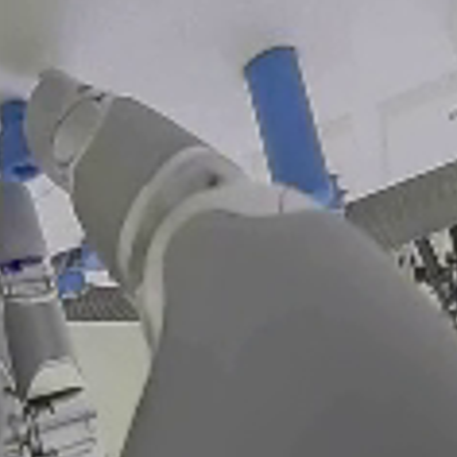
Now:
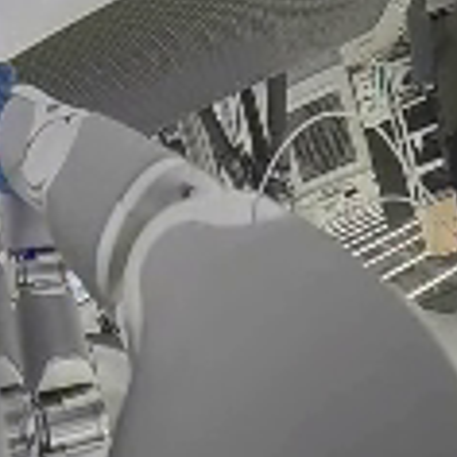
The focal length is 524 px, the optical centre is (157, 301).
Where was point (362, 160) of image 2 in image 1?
out of view
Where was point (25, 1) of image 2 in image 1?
[381, 159]
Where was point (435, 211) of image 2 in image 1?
out of view
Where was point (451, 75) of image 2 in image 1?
out of view
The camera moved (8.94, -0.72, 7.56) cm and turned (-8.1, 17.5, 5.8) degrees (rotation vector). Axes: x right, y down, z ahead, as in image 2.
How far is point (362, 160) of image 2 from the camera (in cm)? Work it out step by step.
Same point in image 1: out of view, so can't triangulate
Depth by eye: about 230.1 cm
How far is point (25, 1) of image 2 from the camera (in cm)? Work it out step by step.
Same point in image 1: (381, 159)
Lens distortion: too large to triangulate
Depth by eye: about 21.4 cm
